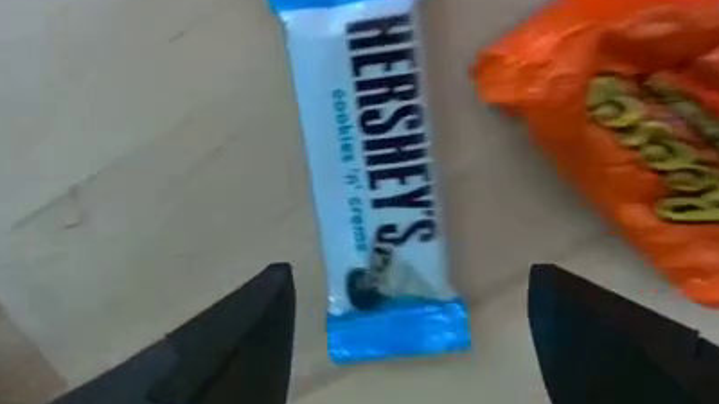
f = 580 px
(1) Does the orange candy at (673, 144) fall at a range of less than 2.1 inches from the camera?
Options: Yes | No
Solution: No
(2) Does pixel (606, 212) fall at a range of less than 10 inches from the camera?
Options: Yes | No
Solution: Yes
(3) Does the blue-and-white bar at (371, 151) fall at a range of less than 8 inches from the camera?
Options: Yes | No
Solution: Yes
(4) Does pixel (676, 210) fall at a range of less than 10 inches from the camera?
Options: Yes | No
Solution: Yes
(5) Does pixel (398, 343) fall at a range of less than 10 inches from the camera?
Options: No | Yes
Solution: Yes
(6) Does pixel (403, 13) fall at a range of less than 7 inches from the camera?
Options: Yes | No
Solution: Yes
